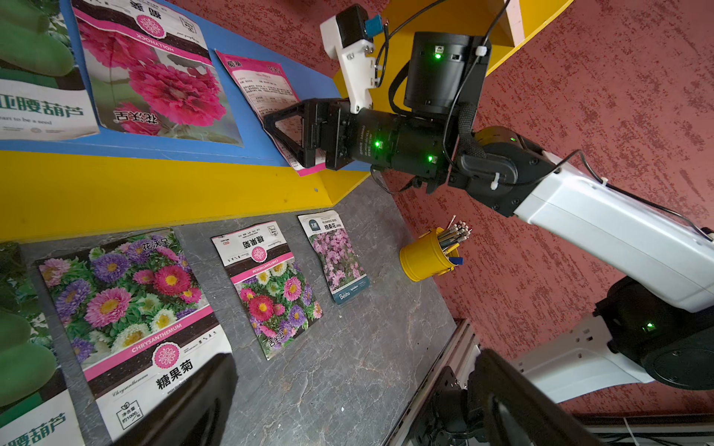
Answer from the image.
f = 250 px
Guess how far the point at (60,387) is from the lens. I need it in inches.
Around 8.2 inches.
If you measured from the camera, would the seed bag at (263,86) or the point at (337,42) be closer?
The point at (337,42) is closest.
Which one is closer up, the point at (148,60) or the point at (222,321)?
That would be the point at (148,60).
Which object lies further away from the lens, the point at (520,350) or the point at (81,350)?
The point at (520,350) sits farther back.
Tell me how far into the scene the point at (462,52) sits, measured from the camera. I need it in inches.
Around 8.2 inches.
